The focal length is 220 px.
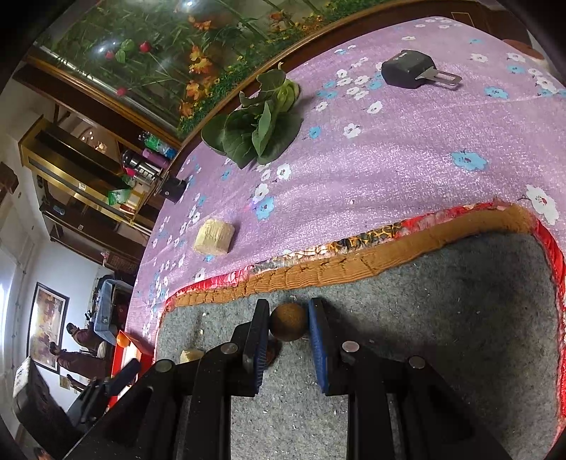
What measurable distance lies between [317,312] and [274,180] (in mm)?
153

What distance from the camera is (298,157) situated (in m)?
0.204

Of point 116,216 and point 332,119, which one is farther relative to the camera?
point 116,216

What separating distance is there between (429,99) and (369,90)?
0.078 m

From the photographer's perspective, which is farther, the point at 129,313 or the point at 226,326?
the point at 129,313

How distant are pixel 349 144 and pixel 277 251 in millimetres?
110

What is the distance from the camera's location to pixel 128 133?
113.0cm

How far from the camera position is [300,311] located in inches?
4.57

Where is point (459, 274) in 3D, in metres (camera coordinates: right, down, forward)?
(0.078, 0.010, 0.074)

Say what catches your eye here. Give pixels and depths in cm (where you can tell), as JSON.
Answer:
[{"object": "small black box", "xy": [173, 189], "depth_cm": 46.5}, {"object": "grey mat", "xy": [442, 318], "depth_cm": 7.5}, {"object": "tan block", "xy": [214, 236], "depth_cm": 20.6}, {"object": "black buckle", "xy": [410, 73]}, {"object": "small round brown fruit", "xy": [288, 321], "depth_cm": 11.2}, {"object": "purple flowered cloth", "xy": [389, 159], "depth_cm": 13.1}]

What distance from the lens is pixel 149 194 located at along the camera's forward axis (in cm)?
144.5

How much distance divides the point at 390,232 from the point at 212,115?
1323mm

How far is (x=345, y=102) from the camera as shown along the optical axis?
0.198m

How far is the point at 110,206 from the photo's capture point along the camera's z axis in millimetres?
1672

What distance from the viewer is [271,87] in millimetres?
212

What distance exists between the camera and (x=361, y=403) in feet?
0.164

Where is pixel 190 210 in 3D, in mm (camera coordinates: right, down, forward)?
(-177, -77, 375)

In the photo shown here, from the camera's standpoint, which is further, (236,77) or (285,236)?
(236,77)
